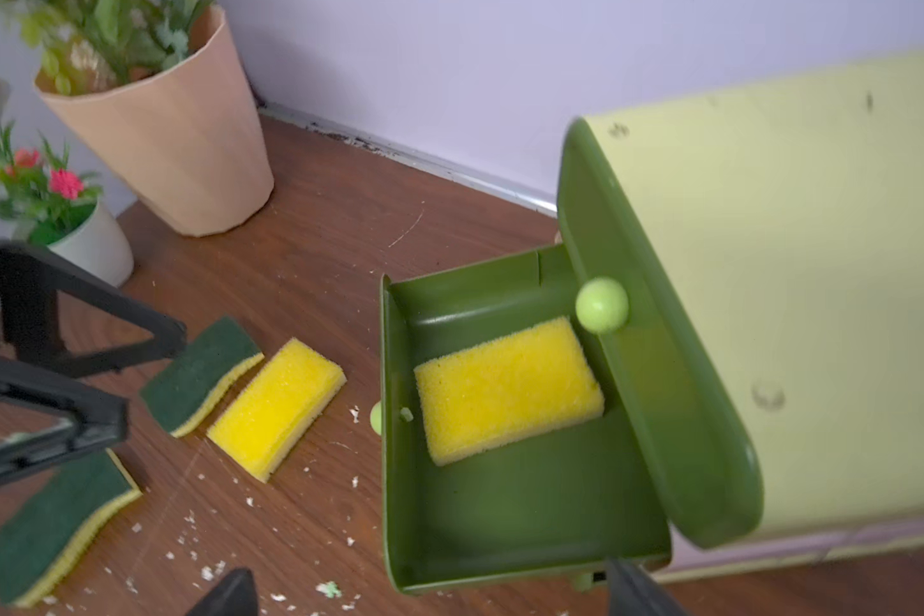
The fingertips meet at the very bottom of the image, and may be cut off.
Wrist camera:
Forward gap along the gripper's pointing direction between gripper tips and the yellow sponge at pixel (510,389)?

7.6 inches

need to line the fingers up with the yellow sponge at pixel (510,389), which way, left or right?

right

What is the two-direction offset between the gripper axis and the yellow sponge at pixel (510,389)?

2.6 inches to the right and 2.8 inches down

